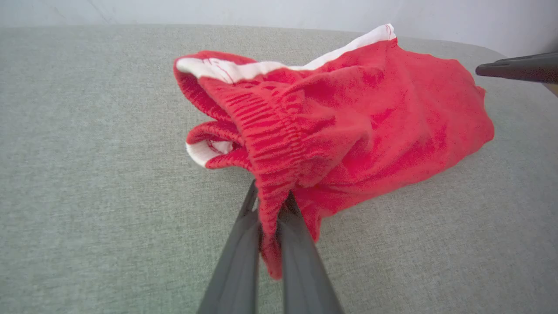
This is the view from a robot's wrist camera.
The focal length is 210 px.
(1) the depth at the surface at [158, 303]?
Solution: roughly 11 cm
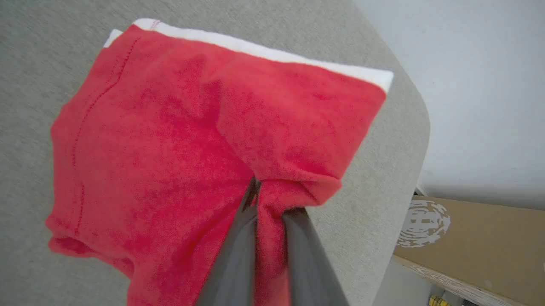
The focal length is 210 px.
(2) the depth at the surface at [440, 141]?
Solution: roughly 56 cm
